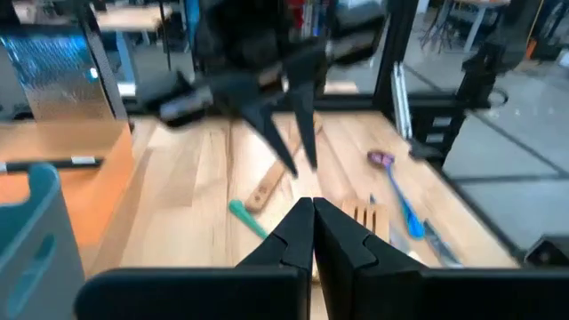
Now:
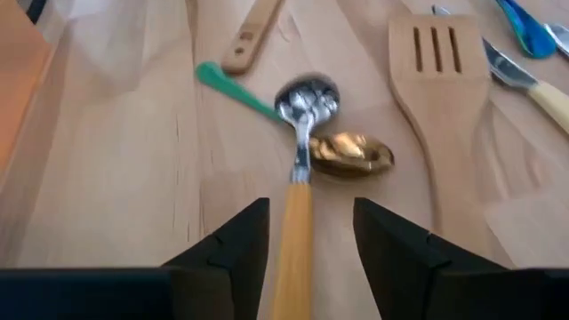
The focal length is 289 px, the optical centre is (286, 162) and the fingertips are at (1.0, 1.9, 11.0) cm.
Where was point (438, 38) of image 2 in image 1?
[367, 215]
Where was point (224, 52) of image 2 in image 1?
[248, 197]
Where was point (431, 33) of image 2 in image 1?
[364, 211]
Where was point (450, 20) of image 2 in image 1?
[376, 206]
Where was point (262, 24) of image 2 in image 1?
[272, 184]
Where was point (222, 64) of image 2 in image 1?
[245, 204]
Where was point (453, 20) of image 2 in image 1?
[377, 206]
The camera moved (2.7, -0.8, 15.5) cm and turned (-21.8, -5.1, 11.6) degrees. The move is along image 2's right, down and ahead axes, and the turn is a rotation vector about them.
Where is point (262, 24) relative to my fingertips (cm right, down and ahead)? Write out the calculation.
Match in image 1: (272, 184)
Lens distortion: small
Without the rotation = (272, 184) rotated by (21.8, 5.1, -11.6) degrees = (291, 72)
Disparity in y = 72 − 24 = 48 px
Pixels from centre = 72 − 162 = -90 px
Depth = (focal length × move down − pixels from centre × move ahead) ÷ disparity = (289 × (-0.8) − (-90) × 15.5) ÷ 48 = (-231.2 − (-1395)) ÷ 48 = 1163.8 ÷ 48 = 24.2 cm
Right of the camera ≈ -2.1 cm
Down from the camera ≈ -11.7 cm
From the fingertips = (right, down, depth) − fingertips = (-2.1, -11.7, 24.2) − (1.0, 1.9, 11.0) = (-3.1, -13.6, 13.2) cm
Between the fingers? no
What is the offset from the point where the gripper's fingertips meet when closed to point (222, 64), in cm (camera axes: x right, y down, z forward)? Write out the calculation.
Match in image 1: (245, 204)
Lens distortion: small
Without the rotation = (245, 204) rotated by (21.8, 5.1, -11.6) degrees = (269, 98)
Disparity in x = 269 − 222 = 47 px
Pixels from centre = 269 − 286 = -17 px
Depth = (focal length × move right − pixels from centre × move ahead) ÷ disparity = (289 × 2.7 − (-17) × 15.5) ÷ 47 = (780.3 − (-263.5)) ÷ 47 = 1043.8 ÷ 47 = 22.2 cm
Right of the camera = (x − centre x) × depth ÷ focal length = (222 − 286) × 22.2 ÷ 289 = -4.9 cm
Down from the camera = (y − centre y) × depth ÷ focal length = (64 − 162) × 22.2 ÷ 289 = -7.5 cm
From the fingertips = (right, down, depth) − fingertips = (-4.9, -7.5, 22.2) − (1.0, 1.9, 11.0) = (-5.9, -9.4, 11.2) cm
Between the fingers? no
